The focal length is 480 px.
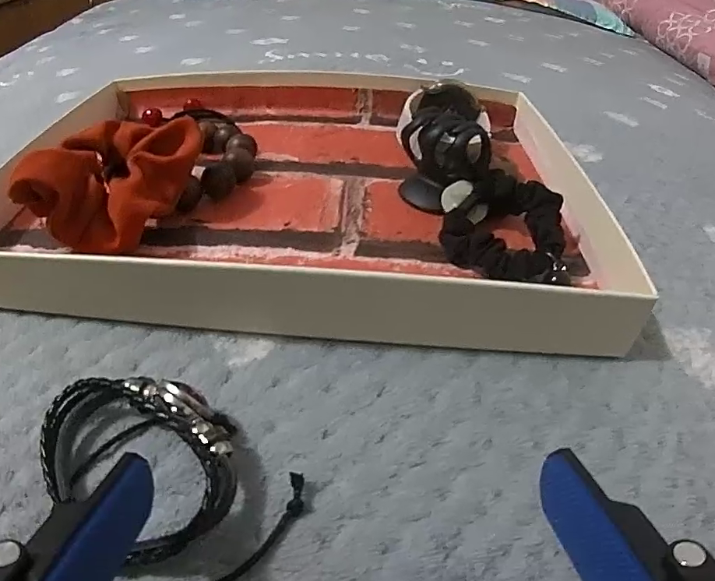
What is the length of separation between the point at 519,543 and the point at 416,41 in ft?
2.163

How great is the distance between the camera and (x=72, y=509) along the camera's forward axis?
0.074 m

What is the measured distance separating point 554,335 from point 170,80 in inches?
13.12

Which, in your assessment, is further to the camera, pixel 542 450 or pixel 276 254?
pixel 276 254

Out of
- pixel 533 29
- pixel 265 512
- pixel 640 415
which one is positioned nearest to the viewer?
pixel 265 512

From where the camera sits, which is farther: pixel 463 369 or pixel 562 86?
pixel 562 86

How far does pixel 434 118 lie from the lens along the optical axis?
24.0 centimetres

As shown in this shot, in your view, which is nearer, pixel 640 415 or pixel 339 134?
pixel 640 415

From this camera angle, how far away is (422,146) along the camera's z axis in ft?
0.810

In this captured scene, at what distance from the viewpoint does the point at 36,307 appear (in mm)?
177

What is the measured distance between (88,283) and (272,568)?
4.88 inches

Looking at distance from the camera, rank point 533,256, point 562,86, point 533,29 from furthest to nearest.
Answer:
point 533,29 > point 562,86 > point 533,256

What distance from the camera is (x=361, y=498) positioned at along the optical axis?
5.21 inches

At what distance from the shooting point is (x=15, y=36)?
1.296 meters

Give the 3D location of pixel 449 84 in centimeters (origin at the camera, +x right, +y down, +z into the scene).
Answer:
(6.3, -14.0, 30.1)

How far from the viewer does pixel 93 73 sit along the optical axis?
50.2cm

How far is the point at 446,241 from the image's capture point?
21.7cm

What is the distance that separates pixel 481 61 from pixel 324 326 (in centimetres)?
52.5

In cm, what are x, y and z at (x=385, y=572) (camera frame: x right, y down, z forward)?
(0.8, 7.7, 11.5)

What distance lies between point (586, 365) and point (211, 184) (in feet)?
0.652

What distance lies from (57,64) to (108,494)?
750 mm

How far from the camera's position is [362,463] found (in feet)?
0.463

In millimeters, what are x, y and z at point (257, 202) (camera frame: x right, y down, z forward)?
(-53, -47, 247)
